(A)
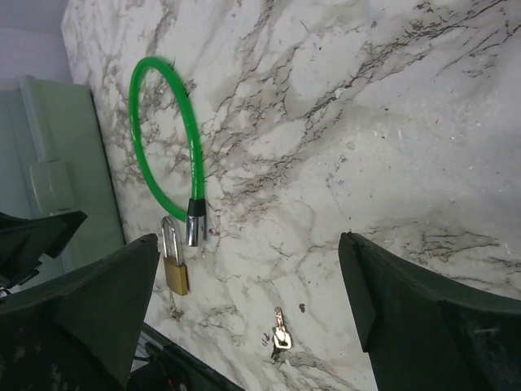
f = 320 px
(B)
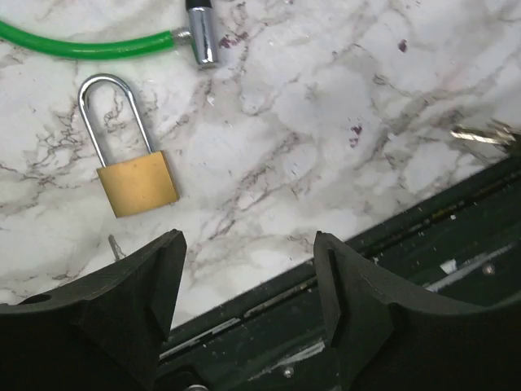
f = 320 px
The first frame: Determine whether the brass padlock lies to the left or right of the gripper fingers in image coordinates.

left

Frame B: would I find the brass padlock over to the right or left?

left

